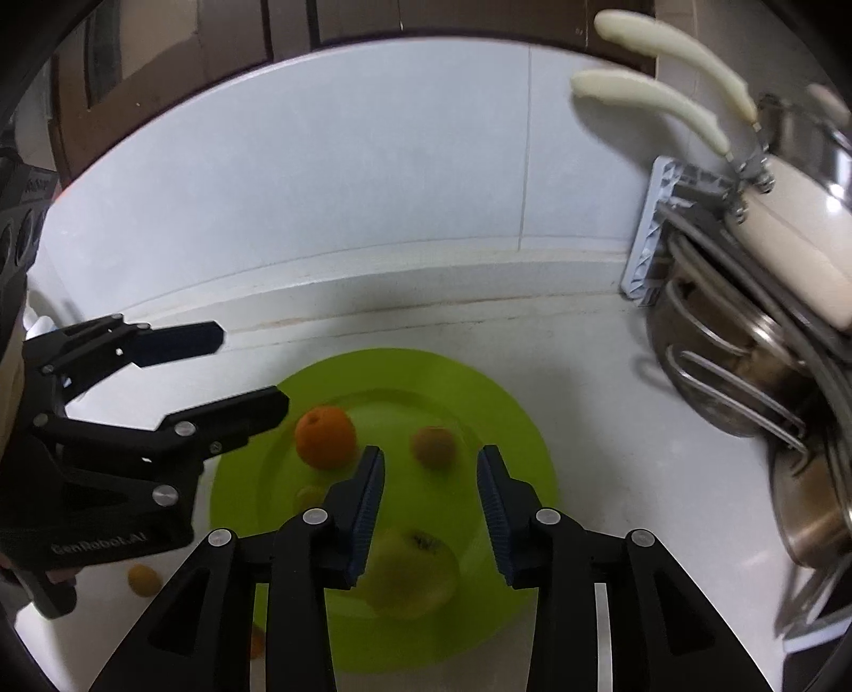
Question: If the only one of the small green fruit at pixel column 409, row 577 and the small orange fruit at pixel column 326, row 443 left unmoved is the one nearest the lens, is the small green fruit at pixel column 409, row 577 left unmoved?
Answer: Yes.

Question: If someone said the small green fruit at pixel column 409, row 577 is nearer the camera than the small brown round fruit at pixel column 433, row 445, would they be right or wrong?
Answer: Right.

